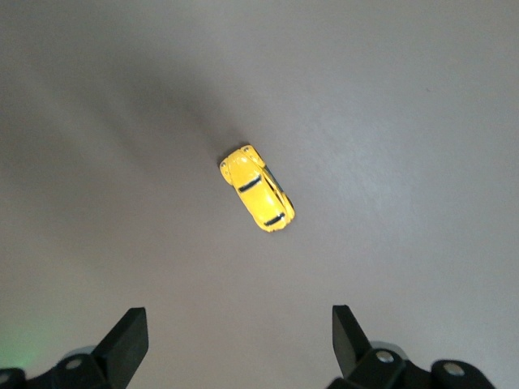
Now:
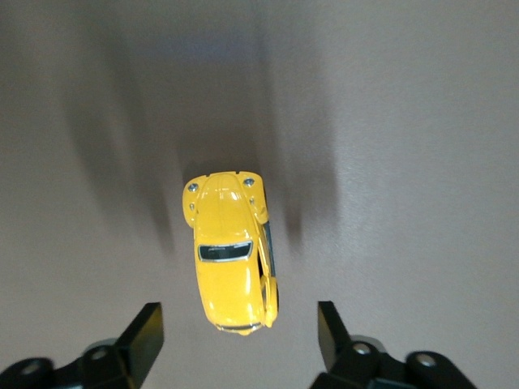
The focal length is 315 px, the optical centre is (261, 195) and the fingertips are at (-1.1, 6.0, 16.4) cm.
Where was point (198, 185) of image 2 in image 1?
[225, 163]
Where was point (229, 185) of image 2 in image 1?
[239, 155]
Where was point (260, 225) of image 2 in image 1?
[262, 167]
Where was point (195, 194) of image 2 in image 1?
[226, 167]
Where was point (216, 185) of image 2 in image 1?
[233, 159]
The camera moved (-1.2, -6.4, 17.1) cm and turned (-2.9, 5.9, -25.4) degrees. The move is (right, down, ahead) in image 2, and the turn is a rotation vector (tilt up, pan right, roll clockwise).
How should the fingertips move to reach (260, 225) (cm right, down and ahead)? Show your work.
Match in image 1: (262, 167)
Lens distortion: small
Without the rotation = (262, 167) rotated by (2.9, -5.9, 25.4) degrees = (246, 147)
Shift in y = 147 - 225 = -78 px
Pixels from centre = 147 - 195 = -48 px
Depth = (focal length · move down - pixels from centre · move ahead) / shift = (315 · (-6.4) - (-48) · 17.1) / (-78) = (-2016 - (-820.8)) / (-78) = -1195.2 / (-78) = 15.3 cm
Right of the camera = (x - centre x) · depth / focal length = (260 - 261) · 15.3 / 315 = 0.0 cm
Down from the camera = (y - centre y) · depth / focal length = (225 - 195) · 15.3 / 315 = 1.5 cm
From the fingertips = (right, down, depth) - fingertips = (0.0, 1.5, 15.3) - (-1.1, 6.0, 16.4) = (1.1, -4.5, -1.1) cm
Would the fingertips close on that exact spot? no
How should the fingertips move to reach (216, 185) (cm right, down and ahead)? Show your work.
Match in image 1: (233, 159)
Lens distortion: small
Without the rotation = (233, 159) rotated by (2.9, -5.9, 25.4) degrees = (223, 127)
Shift in y = 127 - 185 = -58 px
Pixels from centre = 127 - 195 = -68 px
Depth = (focal length · move down - pixels from centre · move ahead) / shift = (315 · (-6.4) - (-68) · 17.1) / (-58) = (-2016 - (-1162.8)) / (-58) = -853.2 / (-58) = 14.7 cm
Right of the camera = (x - centre x) · depth / focal length = (216 - 261) · 14.7 / 315 = -2.1 cm
Down from the camera = (y - centre y) · depth / focal length = (185 - 195) · 14.7 / 315 = -0.5 cm
From the fingertips = (right, down, depth) - fingertips = (-2.1, -0.5, 14.7) - (-1.1, 6.0, 16.4) = (-1.0, -6.5, -1.7) cm
Would the fingertips close on that exact spot? no
